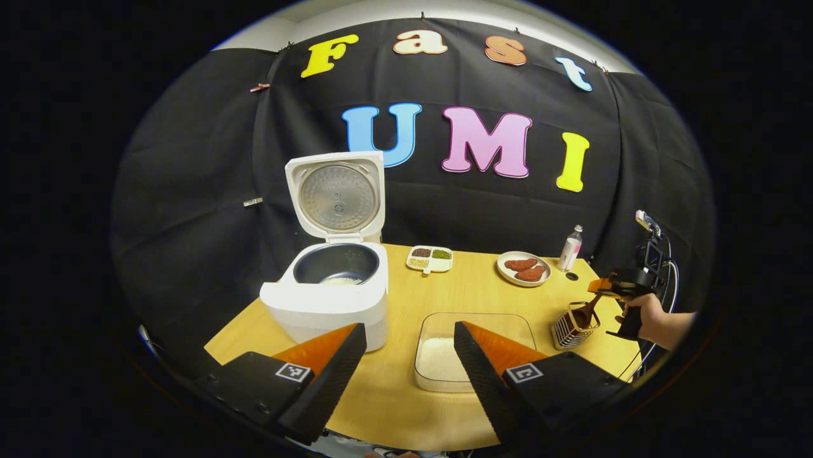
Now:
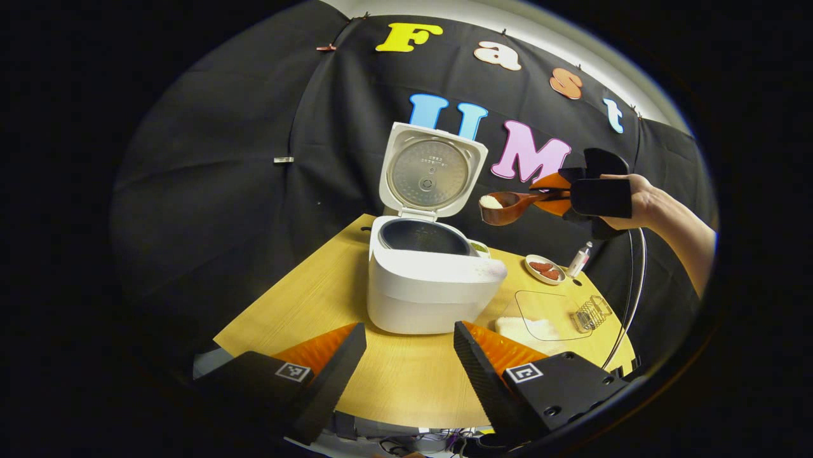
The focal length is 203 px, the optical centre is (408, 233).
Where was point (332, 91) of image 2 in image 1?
[277, 129]
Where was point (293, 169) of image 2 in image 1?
[265, 208]
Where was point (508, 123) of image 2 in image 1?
[447, 112]
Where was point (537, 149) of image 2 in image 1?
[489, 130]
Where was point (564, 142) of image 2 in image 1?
[521, 115]
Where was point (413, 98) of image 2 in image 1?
[344, 115]
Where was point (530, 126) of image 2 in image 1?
[474, 108]
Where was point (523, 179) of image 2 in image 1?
[483, 168]
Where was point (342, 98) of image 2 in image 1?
[285, 133]
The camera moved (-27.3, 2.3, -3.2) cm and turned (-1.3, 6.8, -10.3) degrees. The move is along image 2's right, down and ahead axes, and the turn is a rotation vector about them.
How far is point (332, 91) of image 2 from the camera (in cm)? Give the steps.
Same point in image 1: (277, 129)
Lens distortion: too large to triangulate
Estimated depth ≈ 68.7 cm
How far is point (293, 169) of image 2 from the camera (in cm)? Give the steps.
Same point in image 1: (265, 208)
Lens distortion: too large to triangulate
Estimated depth ≈ 80.7 cm
